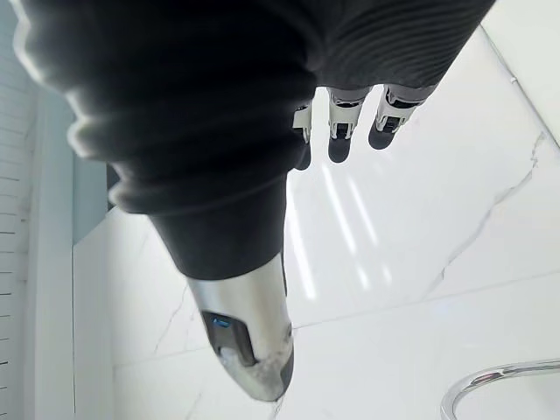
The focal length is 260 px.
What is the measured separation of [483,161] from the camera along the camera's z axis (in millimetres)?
479

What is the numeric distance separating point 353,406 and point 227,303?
567 millimetres

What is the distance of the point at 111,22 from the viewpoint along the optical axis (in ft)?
0.13

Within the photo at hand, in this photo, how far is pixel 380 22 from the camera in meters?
0.06

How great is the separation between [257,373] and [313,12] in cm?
8.4

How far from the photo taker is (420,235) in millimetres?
512

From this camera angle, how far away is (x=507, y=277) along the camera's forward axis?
42.6 centimetres

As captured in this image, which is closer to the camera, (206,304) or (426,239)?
(206,304)

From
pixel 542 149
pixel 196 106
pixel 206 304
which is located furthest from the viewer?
pixel 542 149

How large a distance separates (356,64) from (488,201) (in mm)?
528

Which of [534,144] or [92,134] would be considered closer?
[92,134]

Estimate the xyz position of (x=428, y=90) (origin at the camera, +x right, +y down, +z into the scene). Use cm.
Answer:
(5.5, -4.7, 9.5)

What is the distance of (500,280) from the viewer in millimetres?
432

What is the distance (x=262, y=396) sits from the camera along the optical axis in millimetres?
75

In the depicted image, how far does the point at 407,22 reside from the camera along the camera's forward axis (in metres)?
0.06

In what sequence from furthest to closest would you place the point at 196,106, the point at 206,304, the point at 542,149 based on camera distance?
the point at 542,149 → the point at 206,304 → the point at 196,106

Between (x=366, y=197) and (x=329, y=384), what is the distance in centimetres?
39.5

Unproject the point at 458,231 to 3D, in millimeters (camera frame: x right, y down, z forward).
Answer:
(335, 19, 481)

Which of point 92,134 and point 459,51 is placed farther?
point 459,51

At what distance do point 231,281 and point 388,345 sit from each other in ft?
1.76

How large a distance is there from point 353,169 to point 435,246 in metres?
0.23

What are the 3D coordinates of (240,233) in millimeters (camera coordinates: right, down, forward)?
(-7, 2, 53)

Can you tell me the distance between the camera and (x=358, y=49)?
0.225ft
